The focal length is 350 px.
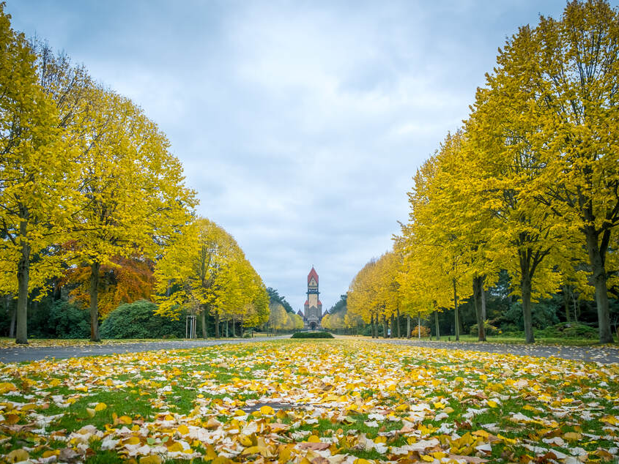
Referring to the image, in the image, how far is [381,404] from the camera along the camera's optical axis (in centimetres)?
387

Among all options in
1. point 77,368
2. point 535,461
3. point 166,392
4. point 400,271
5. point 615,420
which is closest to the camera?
point 535,461

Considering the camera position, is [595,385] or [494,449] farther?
[595,385]

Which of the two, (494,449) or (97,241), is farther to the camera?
(97,241)

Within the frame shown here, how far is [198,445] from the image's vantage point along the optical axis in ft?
7.89

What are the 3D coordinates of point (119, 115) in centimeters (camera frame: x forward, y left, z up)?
(1566, 856, 527)

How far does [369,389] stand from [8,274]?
16575 millimetres

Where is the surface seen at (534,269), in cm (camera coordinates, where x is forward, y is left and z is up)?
(1573, -977, -164)

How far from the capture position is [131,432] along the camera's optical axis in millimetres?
2534

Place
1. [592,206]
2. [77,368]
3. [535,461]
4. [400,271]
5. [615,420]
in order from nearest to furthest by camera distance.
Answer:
[535,461], [615,420], [77,368], [592,206], [400,271]

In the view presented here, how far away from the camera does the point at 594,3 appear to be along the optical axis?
513 inches

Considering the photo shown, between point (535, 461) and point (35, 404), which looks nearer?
point (535, 461)

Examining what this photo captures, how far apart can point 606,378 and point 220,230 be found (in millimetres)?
30013

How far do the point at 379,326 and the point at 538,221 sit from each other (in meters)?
45.0

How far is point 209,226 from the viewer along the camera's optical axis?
101ft

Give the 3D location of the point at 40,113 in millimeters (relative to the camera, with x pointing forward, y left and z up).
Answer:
(8882, 6928, 3046)

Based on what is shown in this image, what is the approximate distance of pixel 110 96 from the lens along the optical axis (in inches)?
608

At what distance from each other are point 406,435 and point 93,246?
14.9 meters

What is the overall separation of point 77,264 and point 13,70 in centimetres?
882

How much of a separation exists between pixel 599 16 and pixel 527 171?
5665 millimetres

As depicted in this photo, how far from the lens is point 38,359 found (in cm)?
722

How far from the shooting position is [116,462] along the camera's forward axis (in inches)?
81.4

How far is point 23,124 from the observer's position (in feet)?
28.0
